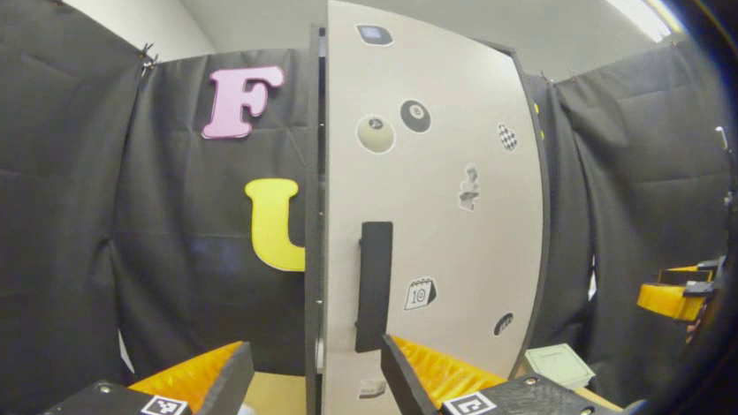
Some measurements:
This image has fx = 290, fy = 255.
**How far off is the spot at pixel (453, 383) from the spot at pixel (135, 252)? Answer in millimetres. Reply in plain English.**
The spot at pixel (135, 252) and the spot at pixel (453, 383) are 1029 millimeters apart.

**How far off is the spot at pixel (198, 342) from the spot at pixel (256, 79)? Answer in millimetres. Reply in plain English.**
The spot at pixel (256, 79) and the spot at pixel (198, 342) are 1130 millimeters apart.

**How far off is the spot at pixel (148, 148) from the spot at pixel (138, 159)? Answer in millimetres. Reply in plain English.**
The spot at pixel (138, 159) and the spot at pixel (148, 148) are 59 millimeters apart.

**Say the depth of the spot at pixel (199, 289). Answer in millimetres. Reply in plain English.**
The z-distance from the camera to the spot at pixel (199, 289) is 770 millimeters.

